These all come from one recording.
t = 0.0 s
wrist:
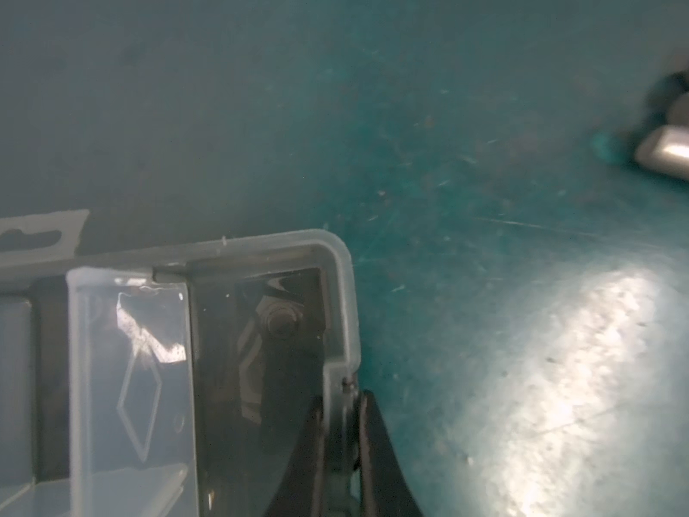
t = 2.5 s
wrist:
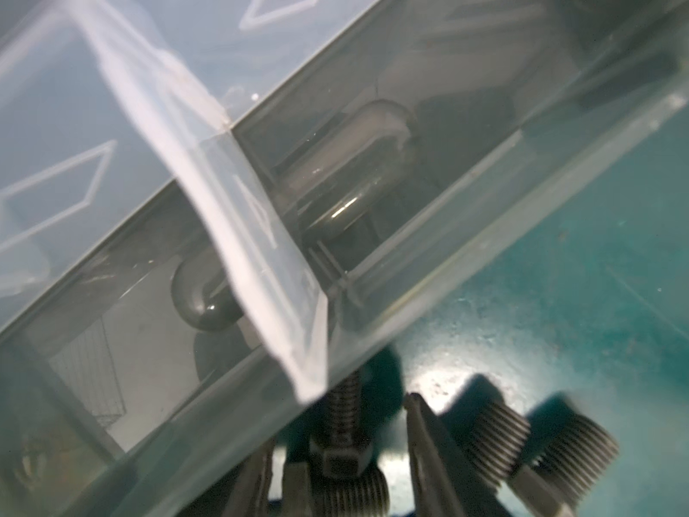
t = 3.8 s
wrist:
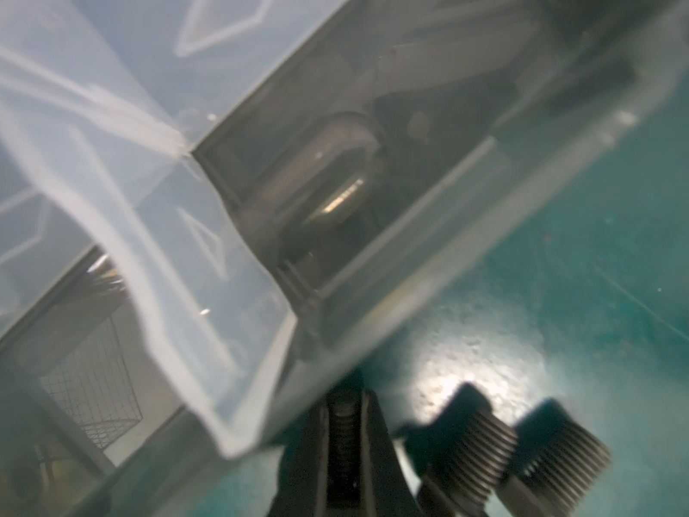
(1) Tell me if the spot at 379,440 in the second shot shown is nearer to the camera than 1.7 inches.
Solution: No
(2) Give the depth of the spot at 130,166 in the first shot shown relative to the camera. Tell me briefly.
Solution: 5.2 inches, roughly.
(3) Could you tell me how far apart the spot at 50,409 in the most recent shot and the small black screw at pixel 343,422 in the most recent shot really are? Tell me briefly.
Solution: Close to 3.9 inches.
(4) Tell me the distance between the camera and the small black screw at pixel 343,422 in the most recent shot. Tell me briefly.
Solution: Looks like 3.4 inches.
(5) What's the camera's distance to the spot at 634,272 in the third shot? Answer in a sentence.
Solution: It's 3.7 inches away.
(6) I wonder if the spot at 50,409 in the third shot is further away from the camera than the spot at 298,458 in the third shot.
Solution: Yes
